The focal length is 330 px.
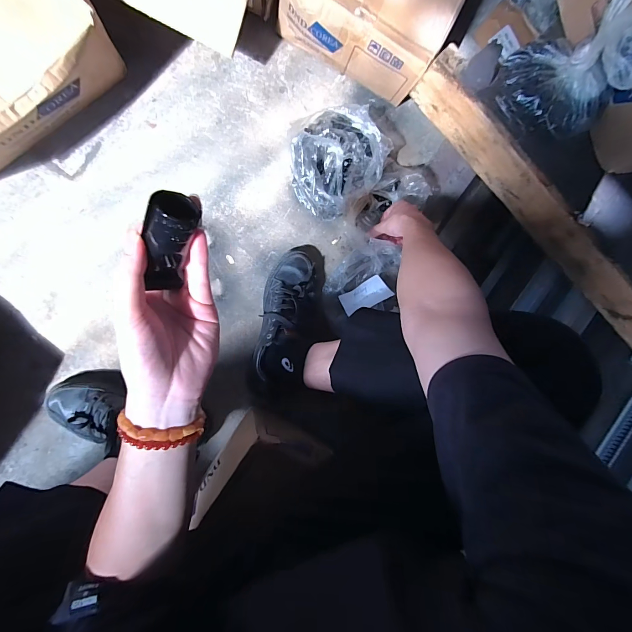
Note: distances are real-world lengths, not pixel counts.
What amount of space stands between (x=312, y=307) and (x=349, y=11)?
1.552ft

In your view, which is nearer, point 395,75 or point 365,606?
point 365,606

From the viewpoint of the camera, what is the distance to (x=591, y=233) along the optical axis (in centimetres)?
56.2

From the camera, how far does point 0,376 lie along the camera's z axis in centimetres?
57.2

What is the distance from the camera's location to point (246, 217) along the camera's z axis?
2.055 ft

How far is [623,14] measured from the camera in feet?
1.363

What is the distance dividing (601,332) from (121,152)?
98.3 centimetres

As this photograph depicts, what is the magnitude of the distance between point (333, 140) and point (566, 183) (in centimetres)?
38.2

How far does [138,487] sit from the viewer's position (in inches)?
10.74

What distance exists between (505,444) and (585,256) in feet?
1.829

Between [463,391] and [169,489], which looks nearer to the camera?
[463,391]

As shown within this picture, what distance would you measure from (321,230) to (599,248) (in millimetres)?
469

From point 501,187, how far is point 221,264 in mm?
531

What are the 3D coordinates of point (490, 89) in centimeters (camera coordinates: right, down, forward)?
(26.3, -34.5, 50.6)

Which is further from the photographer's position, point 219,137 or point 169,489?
point 219,137

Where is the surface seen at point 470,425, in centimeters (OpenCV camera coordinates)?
(10.1, 7.1, 22.5)

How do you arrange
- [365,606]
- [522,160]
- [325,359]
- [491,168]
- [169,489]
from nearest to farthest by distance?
[365,606] < [169,489] < [325,359] < [522,160] < [491,168]

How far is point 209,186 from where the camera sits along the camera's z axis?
603 millimetres

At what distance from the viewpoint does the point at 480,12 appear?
0.694 metres

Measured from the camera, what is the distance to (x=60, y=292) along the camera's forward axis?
568 mm

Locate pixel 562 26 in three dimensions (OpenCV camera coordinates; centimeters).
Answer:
(39.2, -46.4, 53.7)

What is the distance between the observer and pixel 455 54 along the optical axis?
1.692 feet

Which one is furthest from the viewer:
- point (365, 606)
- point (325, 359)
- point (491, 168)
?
point (491, 168)
